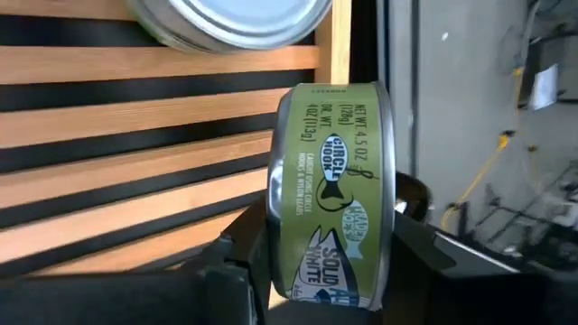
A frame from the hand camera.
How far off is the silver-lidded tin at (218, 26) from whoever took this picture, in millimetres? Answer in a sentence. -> From the lens, the silver-lidded tin at (218, 26) is about 101 mm away.
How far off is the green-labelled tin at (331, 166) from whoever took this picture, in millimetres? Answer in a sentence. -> From the lens, the green-labelled tin at (331, 166) is about 83 mm away.
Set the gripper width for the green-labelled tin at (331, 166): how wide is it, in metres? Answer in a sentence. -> A grasp on the green-labelled tin at (331, 166) requires a jaw opening of about 0.035 m.
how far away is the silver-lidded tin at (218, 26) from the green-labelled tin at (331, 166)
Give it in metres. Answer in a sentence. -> The distance of the green-labelled tin at (331, 166) from the silver-lidded tin at (218, 26) is about 0.063 m.
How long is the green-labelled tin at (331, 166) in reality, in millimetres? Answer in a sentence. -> In the real world, the longest dimension of the green-labelled tin at (331, 166) is about 69 mm.
